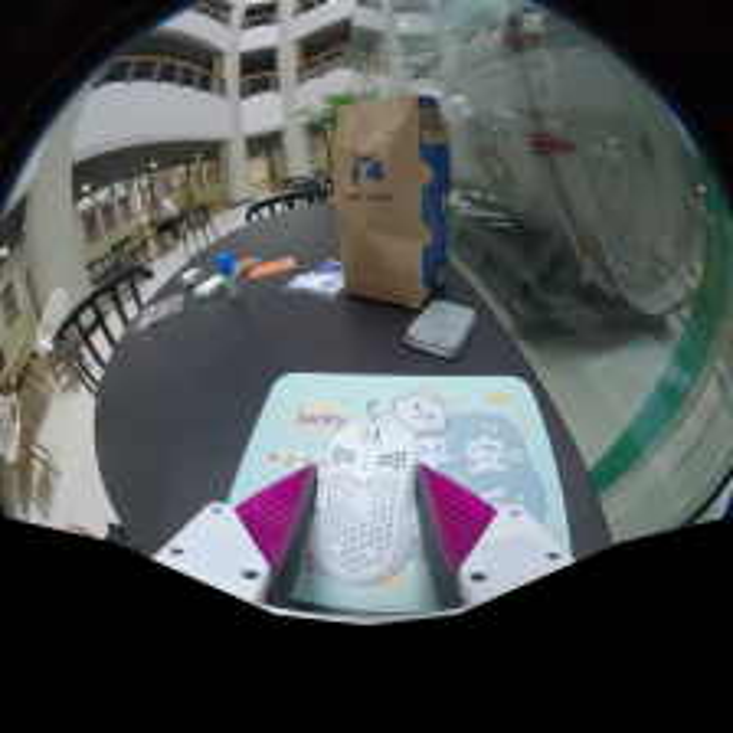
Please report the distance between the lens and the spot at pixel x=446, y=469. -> The camera is 20.6 centimetres from the spot at pixel x=446, y=469.
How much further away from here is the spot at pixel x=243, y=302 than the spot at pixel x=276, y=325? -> About 6.5 centimetres.
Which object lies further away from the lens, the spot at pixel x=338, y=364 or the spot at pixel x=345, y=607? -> It would be the spot at pixel x=338, y=364.
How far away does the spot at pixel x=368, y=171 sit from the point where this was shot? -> About 28.2 centimetres.
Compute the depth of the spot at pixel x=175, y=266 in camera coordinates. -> The depth is 357.3 centimetres.
